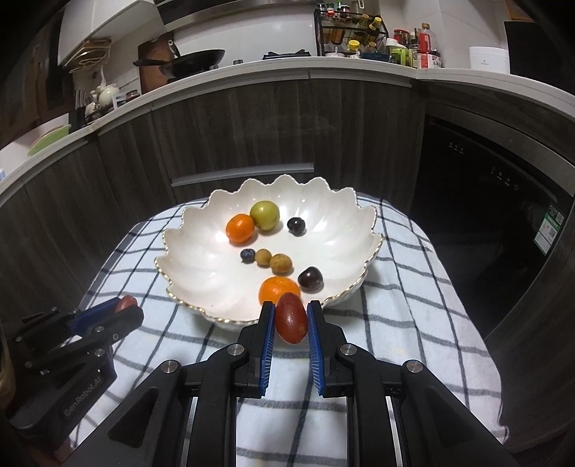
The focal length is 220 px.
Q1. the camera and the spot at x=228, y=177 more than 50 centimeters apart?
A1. yes

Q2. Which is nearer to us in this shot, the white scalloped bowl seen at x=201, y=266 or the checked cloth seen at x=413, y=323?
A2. the checked cloth

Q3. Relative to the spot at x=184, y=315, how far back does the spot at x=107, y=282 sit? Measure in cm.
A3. approximately 4.0 centimeters

